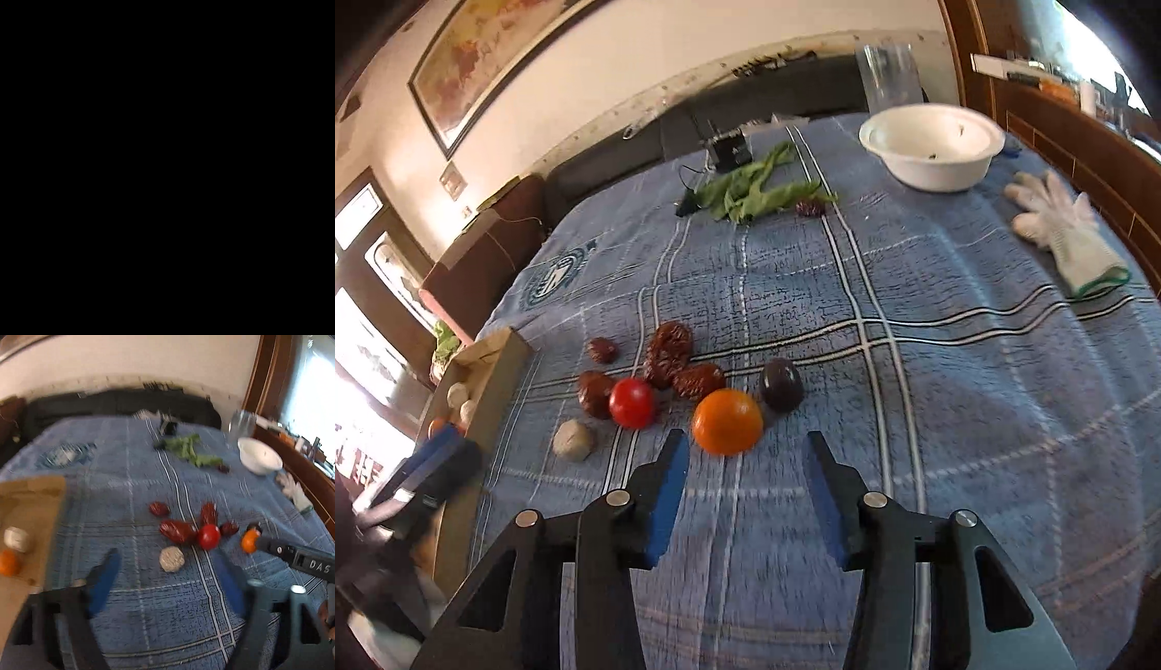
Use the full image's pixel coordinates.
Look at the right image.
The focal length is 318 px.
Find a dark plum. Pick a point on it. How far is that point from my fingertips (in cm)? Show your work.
Where the fingertips would meet: at (746, 443), depth ≈ 12.9 cm
Dark plum: at (781, 384), depth ≈ 15.1 cm
Ahead = object depth − fingertip depth = 15.1 − 12.9 = 2.2 cm
Right of the fingertips ≈ 1.7 cm
Down from the fingertips ≈ -2.3 cm
Straight-line distance = √(ahead² + right² + down²) = √(2.2² + 1.7² + (-2.3)²) = 3.6 cm
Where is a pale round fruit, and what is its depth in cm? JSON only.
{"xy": [572, 438], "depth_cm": 17.8}
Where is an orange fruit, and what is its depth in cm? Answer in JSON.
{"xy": [727, 421], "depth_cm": 13.8}
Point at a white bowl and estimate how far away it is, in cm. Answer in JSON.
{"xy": [931, 144], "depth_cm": 24.1}
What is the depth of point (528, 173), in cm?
140.0
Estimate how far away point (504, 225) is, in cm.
121.5
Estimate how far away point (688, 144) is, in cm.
105.3
